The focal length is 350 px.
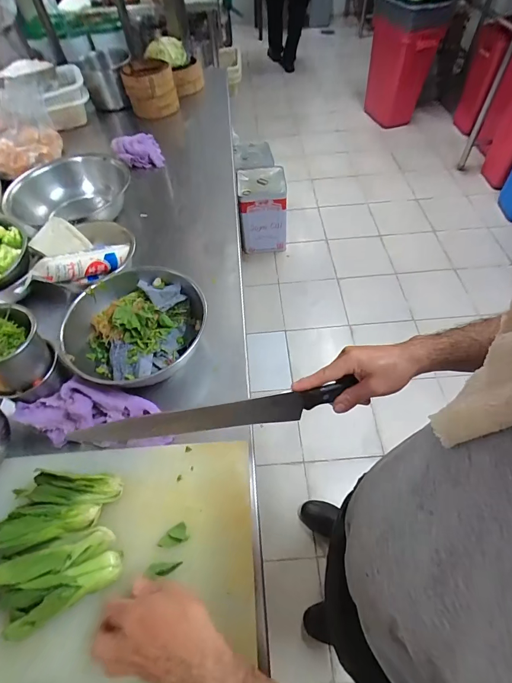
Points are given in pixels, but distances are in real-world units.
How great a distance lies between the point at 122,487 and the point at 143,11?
1.82m

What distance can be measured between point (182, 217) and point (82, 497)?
4.076ft

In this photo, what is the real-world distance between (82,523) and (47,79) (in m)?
1.21

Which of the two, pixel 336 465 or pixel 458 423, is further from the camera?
pixel 336 465

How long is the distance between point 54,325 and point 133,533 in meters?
0.44

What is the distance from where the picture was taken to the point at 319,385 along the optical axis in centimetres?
40.8

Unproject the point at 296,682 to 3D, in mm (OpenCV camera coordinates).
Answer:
(115, 967, 989)

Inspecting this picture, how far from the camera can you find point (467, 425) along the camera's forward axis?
241 millimetres

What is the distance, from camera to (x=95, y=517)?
415mm

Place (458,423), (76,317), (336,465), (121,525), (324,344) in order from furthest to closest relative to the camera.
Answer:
1. (324,344)
2. (336,465)
3. (76,317)
4. (121,525)
5. (458,423)

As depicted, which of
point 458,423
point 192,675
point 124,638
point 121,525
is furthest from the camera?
point 121,525

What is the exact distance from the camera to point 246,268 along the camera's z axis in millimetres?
1859

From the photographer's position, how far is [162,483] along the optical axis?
0.45 meters

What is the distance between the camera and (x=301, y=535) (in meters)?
1.21

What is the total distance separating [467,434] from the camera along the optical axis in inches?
9.63

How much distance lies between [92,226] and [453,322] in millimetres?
1701

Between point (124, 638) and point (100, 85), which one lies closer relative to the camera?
point (124, 638)

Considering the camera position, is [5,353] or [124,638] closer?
[124,638]

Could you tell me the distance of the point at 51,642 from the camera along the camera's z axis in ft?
1.21

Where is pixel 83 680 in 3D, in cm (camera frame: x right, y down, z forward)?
(-17.3, 34.2, 35.1)

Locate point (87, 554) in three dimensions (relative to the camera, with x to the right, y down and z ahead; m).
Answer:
(-0.191, 0.240, 0.394)

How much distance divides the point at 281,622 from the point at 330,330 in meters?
1.15

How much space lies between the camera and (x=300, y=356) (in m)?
1.70
